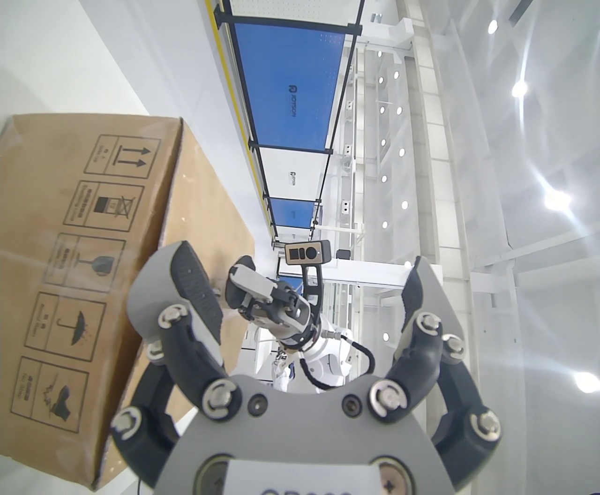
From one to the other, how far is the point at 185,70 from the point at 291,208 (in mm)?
3286

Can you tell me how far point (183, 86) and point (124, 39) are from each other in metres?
0.534

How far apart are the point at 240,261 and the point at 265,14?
236.2 cm

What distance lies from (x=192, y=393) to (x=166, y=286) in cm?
3.9

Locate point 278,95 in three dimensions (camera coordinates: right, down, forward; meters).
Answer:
(-0.295, -1.629, 2.347)

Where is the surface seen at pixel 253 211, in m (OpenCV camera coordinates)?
(-0.892, -0.621, 3.843)

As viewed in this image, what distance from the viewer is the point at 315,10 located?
63.99 inches

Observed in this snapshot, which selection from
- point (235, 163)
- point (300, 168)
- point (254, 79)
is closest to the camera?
point (254, 79)

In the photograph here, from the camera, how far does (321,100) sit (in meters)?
2.380

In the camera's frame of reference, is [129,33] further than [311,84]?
No

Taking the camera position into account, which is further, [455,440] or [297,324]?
[297,324]

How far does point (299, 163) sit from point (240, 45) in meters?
1.652

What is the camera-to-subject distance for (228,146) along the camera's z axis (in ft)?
7.747

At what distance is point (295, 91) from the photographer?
90.48 inches

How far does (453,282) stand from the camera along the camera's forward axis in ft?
14.960

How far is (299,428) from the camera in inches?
2.05

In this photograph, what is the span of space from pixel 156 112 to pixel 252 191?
2.327 meters

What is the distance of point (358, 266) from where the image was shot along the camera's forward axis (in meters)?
5.342

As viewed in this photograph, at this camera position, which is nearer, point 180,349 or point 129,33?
point 180,349

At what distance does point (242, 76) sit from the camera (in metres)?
2.171

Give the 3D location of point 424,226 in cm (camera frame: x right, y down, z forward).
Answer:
(280.2, -49.6, 525.7)

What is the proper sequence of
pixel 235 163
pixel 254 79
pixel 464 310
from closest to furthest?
pixel 254 79 → pixel 235 163 → pixel 464 310

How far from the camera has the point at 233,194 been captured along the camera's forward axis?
2.717m
